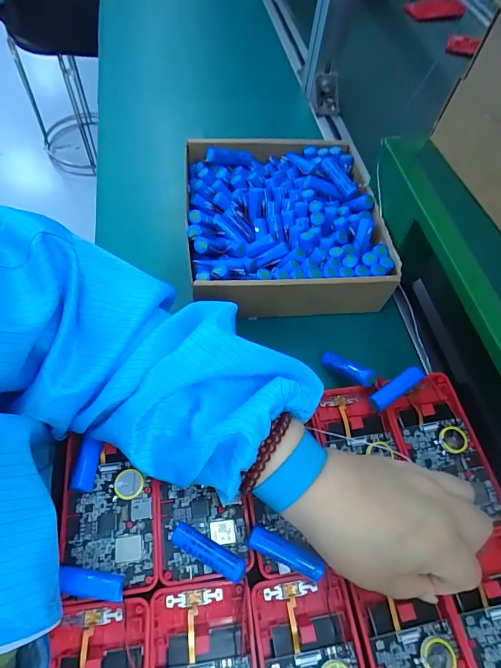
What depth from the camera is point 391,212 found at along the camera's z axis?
0.380 metres

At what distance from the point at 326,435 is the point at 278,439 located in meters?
0.075

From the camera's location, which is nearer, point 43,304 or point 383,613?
point 43,304

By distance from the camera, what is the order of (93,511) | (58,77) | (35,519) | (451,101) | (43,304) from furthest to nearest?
(58,77) → (451,101) → (93,511) → (43,304) → (35,519)

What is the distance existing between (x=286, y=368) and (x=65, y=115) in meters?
1.670

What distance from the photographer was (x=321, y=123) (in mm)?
585

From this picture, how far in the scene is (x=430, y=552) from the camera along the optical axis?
0.219 metres

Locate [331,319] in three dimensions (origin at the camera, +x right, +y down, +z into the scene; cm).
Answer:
(8.1, -1.5, 39.7)

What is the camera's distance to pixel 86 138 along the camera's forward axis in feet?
5.165

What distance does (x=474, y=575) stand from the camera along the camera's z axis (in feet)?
0.756

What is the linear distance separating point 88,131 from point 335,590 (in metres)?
1.760

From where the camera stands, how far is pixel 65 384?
230mm

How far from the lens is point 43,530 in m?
0.196

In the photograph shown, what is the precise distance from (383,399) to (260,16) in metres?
0.621

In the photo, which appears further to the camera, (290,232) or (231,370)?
(290,232)

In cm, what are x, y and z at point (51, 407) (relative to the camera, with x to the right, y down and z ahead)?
(-11.6, 4.3, 23.1)

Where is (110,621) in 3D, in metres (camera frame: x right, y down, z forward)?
(-0.086, 0.177, 0.244)

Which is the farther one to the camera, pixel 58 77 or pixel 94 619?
pixel 58 77

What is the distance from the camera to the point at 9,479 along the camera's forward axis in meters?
0.184

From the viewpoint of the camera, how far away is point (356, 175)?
448mm

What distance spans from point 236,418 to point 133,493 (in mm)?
117

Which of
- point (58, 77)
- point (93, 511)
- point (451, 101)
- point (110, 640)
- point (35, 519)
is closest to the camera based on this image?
point (35, 519)

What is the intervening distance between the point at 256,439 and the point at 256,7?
2.145ft
